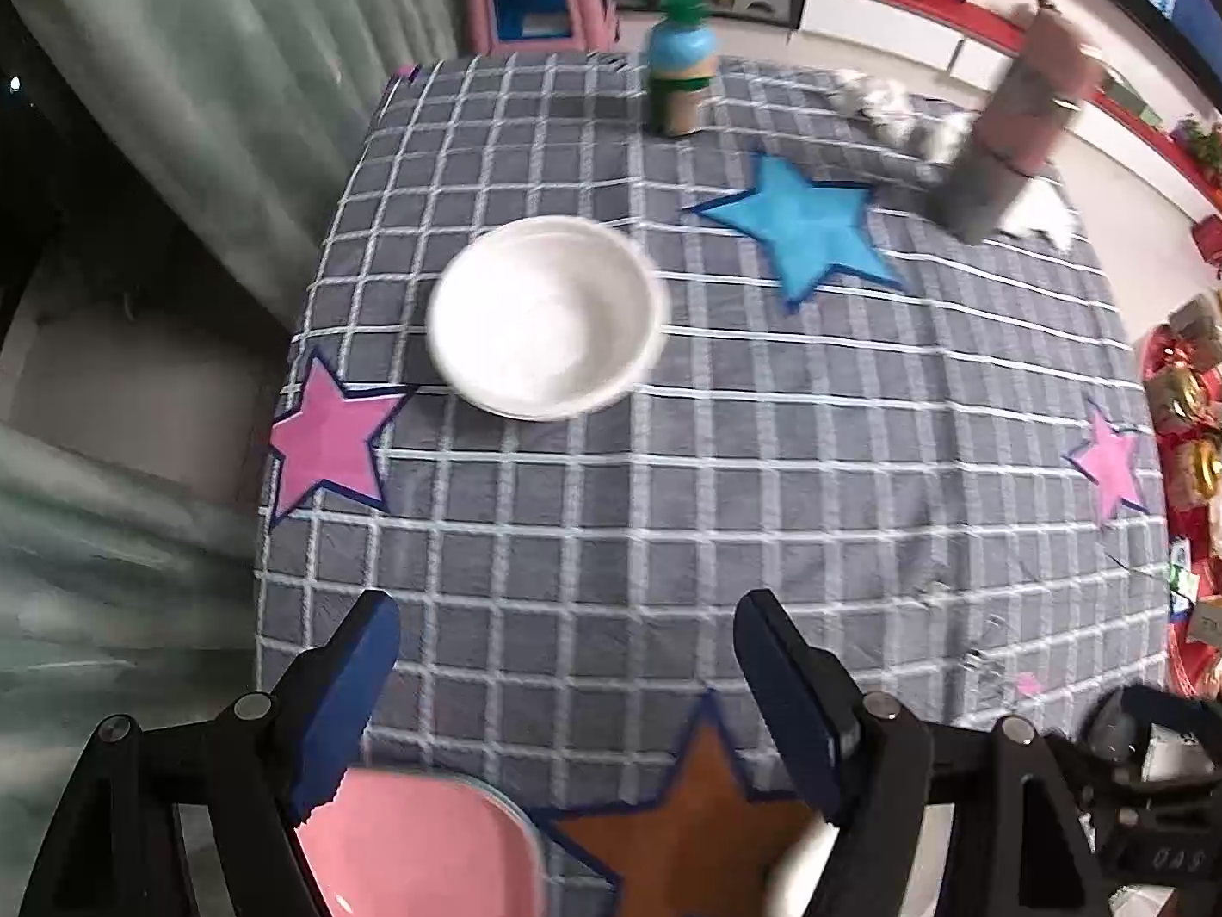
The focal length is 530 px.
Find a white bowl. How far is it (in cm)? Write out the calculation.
Position in the image: (546, 317)
Edge pixels: (427, 318), (667, 318)
Apparent span = 667 - 427 = 240 px
Actual span: about 13.2 cm
Distance from the camera = focal length * actual span / apparent span = 530 * 13.2 / 240 = 29.1 cm
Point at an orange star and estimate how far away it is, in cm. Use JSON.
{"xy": [686, 858], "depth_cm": 22.9}
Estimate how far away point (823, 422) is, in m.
0.292
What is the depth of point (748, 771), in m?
0.242
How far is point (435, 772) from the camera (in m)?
0.253
